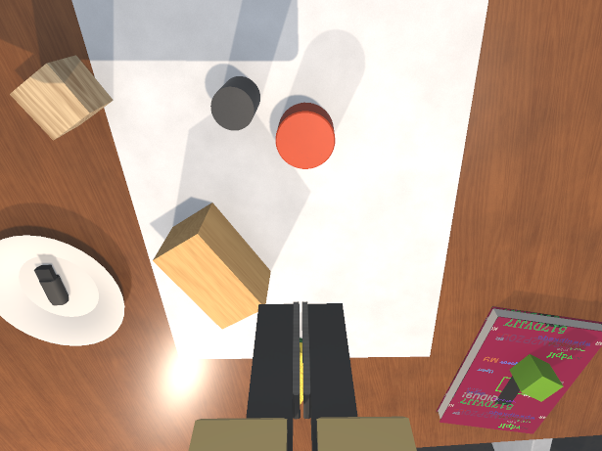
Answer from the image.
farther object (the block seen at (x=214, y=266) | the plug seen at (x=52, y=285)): The plug.
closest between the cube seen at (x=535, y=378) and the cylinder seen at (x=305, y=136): The cylinder.
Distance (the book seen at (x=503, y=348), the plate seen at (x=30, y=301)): 53 centimeters.
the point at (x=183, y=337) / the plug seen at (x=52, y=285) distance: 15 centimeters.
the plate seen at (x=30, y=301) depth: 44 centimeters.
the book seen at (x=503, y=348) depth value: 44 centimeters.
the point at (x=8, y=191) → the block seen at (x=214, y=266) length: 22 centimeters.
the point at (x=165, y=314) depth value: 45 centimeters.
